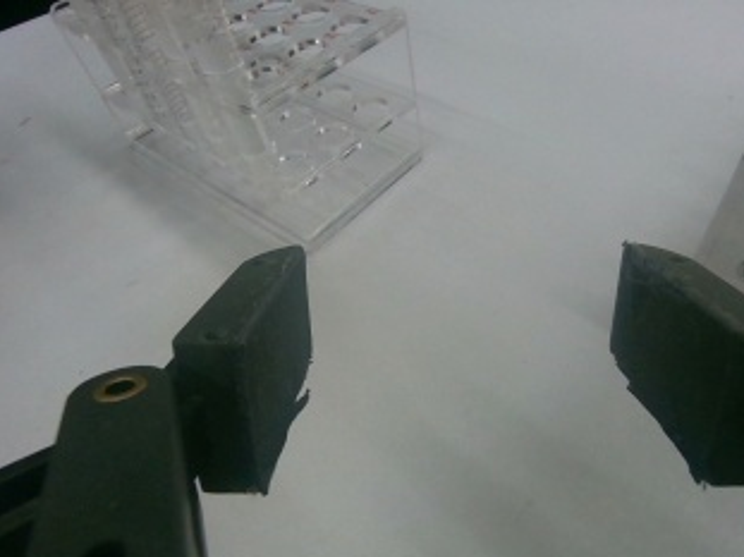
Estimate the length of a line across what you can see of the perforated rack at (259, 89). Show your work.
Actual size: about 17.1 cm
Edges: (123, 124), (417, 124)
Size in pixels = 417 - 123 = 294 px
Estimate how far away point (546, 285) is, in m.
0.207
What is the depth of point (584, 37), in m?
0.323
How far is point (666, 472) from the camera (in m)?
0.158
